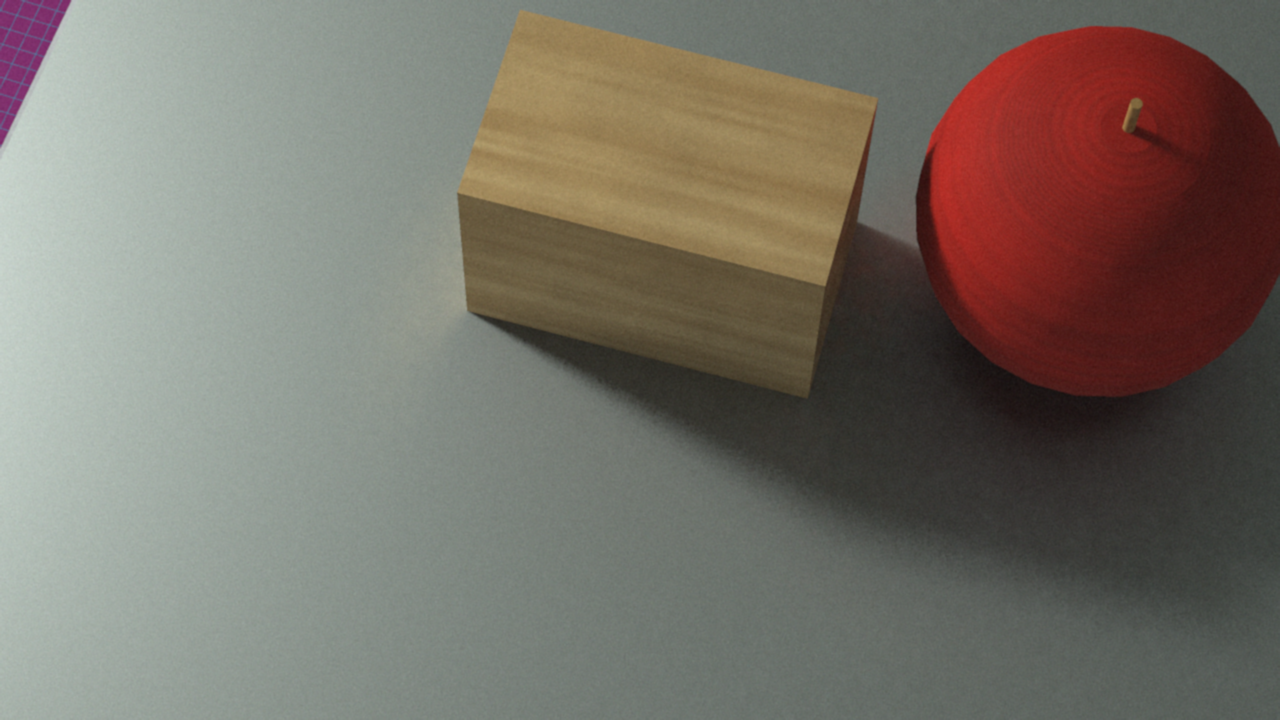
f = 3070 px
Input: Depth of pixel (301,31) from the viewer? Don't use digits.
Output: seventy-three centimetres
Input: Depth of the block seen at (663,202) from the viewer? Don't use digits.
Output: sixty-five centimetres
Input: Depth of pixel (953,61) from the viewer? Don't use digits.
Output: seventy-three centimetres
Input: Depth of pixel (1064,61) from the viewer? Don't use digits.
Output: sixty-five centimetres
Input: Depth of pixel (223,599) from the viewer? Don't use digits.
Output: sixty-seven centimetres
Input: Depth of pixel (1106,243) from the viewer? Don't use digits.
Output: sixty-three centimetres
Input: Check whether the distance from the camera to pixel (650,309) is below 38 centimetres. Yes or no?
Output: no
